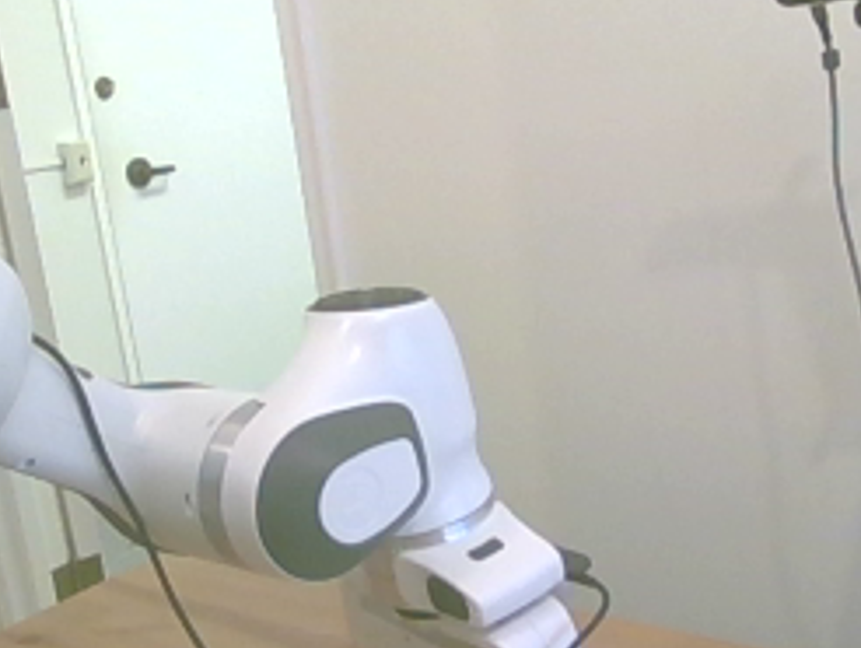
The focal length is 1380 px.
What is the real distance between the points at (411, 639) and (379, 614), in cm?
3.3
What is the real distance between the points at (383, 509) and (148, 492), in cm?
13.1
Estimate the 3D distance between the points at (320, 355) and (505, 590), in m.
0.159
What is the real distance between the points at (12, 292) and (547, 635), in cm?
34.7
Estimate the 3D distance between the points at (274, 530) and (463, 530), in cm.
13.3
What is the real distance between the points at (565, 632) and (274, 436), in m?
0.199
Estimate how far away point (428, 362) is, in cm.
74.1
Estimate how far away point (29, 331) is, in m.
0.573
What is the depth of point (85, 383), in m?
0.720
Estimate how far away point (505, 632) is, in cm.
74.0
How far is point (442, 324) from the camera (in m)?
0.754
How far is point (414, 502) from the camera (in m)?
0.718
